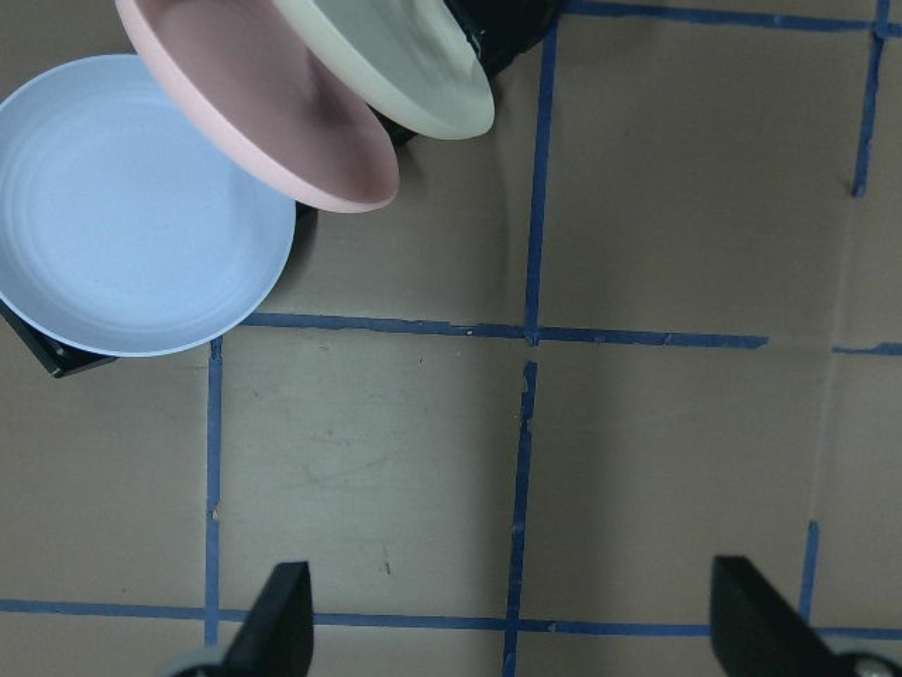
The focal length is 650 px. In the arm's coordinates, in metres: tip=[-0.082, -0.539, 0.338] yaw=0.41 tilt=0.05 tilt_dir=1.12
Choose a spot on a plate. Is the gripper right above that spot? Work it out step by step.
Plate: at (143, 243)
Spot straight below the gripper: (456, 380)
Error right in the picture ≈ -0.224 m
Error up in the picture ≈ 0.108 m
Picture right, in the arm's axes = (cos(yaw), sin(yaw)) = (cos(0.41), sin(0.41)) = (0.917, 0.399)
Picture up, in the arm's axes = (-sin(yaw), cos(yaw)) = (-0.399, 0.917)
Move = error right × picture right + error up × picture up = -0.224 × (0.917, 0.399) + 0.108 × (-0.399, 0.917) = (-0.248, 0.010) m
Target = tip + move = (-0.082, -0.539) + (-0.248, 0.010) = (-0.330, -0.529) m
Length of the move = √((-0.248)² + 0.010²) = 0.248 m
Lined up (within 0.02 m)? 0.248 ≥ 0.02, so no
